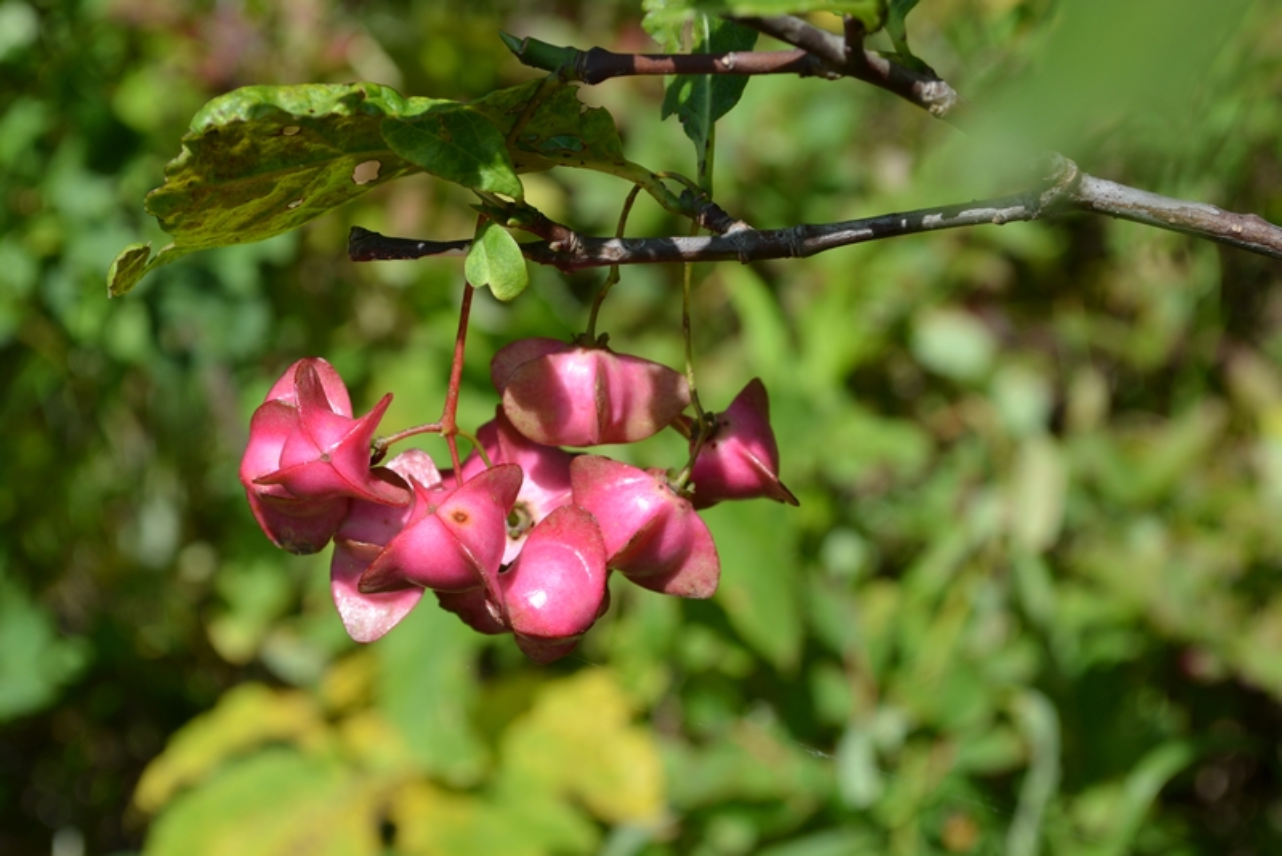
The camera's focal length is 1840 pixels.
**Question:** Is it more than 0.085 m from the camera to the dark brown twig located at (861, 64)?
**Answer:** Yes.

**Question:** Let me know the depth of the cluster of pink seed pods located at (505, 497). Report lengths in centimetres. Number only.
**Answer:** 14.6

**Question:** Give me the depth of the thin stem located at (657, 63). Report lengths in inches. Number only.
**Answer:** 5.4

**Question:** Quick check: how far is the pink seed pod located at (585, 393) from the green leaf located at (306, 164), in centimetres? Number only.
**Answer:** 2.9

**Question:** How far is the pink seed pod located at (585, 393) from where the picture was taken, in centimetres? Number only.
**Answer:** 14.9

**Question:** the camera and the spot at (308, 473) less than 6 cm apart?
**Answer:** No.

